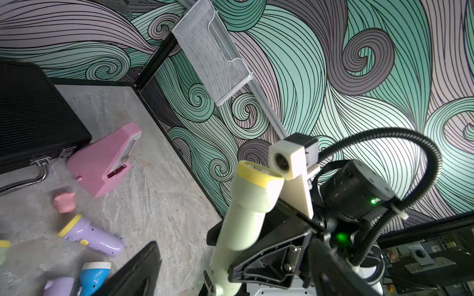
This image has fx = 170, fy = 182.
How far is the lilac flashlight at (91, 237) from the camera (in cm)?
34.9
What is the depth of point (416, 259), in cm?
54.4
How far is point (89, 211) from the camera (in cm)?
39.9
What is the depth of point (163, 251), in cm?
48.3
